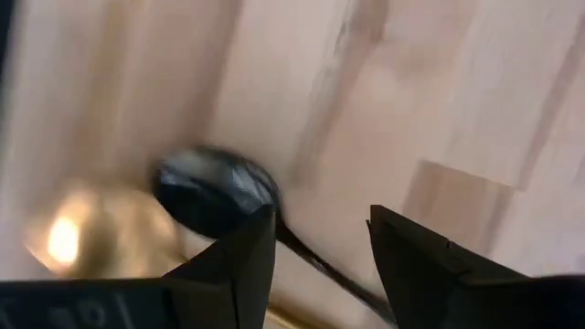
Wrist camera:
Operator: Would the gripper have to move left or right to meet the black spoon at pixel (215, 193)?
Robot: left
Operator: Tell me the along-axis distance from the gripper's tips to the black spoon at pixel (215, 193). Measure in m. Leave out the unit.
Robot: 0.014
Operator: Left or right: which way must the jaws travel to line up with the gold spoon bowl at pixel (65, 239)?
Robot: left
